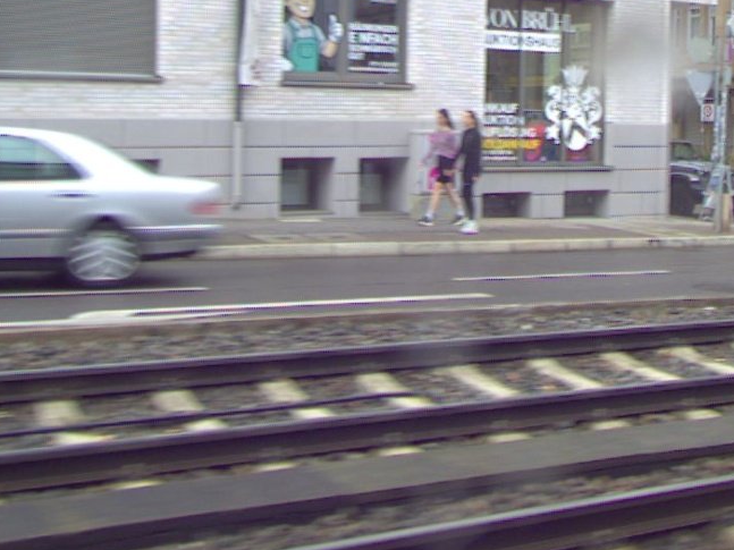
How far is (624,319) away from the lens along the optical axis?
8228 millimetres

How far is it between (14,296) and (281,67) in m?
7.82

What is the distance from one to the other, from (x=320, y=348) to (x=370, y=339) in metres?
0.36

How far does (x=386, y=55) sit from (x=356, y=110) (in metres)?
1.13

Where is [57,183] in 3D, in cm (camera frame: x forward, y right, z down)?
(1000, -273, -79)

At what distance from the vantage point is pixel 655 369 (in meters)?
7.53

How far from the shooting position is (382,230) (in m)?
15.1

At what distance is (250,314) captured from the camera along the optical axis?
7631 mm

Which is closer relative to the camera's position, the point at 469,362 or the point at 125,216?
the point at 469,362

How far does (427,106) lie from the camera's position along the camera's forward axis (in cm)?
1771

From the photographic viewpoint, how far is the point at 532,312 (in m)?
8.68

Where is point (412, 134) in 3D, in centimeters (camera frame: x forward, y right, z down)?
(1742, 72, -213)

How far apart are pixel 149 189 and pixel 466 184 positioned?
6.82 m

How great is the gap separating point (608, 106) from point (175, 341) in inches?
543

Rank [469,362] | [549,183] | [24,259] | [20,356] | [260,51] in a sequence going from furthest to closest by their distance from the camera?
[549,183], [260,51], [24,259], [469,362], [20,356]

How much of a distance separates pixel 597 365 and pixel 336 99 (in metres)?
10.1

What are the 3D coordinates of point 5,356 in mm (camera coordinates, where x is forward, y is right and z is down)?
(6760, -2125, 453)

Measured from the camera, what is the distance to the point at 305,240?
558 inches

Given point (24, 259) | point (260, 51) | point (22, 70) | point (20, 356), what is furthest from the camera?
point (260, 51)

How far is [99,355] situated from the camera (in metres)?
6.96

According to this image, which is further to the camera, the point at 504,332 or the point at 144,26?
the point at 144,26

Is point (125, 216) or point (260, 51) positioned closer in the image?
point (125, 216)

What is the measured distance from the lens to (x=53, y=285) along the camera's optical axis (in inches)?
398
